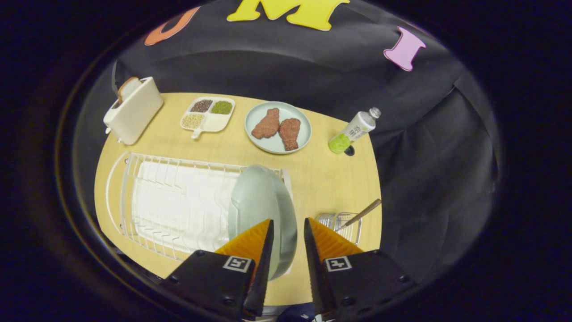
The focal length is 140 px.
Estimate how far the spoon at (363, 212) lies from the basket at (342, 220) in the physical scene. [mm]
Answer: about 79 mm
Report the point-to-point distance between the surface at (212, 77) and the surface at (346, 95). [mm]
Answer: about 568 mm
Q: distance between the surface at (288, 106) and the surface at (208, 245), in mm?
Answer: about 529 mm
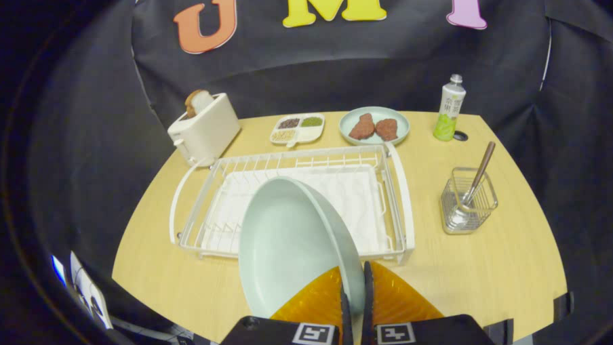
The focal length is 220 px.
Estimate how far the surface at (392, 239) lies from the wooden table at (494, 268) in the physical scene. [mm]
Answer: about 210 mm
Report the point-to-point distance between the surface at (301, 265) and the surface at (474, 83). [mm]
Answer: about 884 mm
Q: distance between the surface at (483, 280) and the surface at (466, 248), in mm?
Answer: about 81 mm
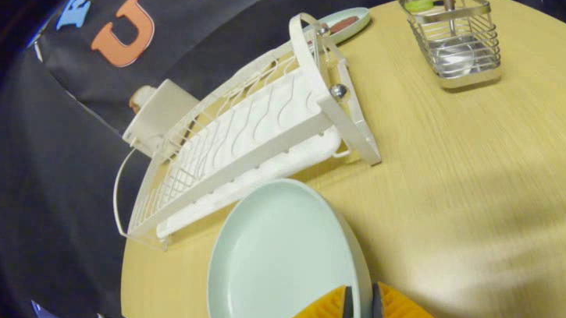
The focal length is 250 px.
Estimate how far the surface at (387, 196) lies from the white dish rack at (247, 136) in the physical scene. [mm]
Answer: about 254 mm
Report the point-to-point distance between the surface at (539, 149) and the wooden table at (520, 159). [mm]
Answer: about 23 mm
Q: distance between the surface at (521, 114) and the surface at (215, 286), in mm?
Answer: about 350 mm
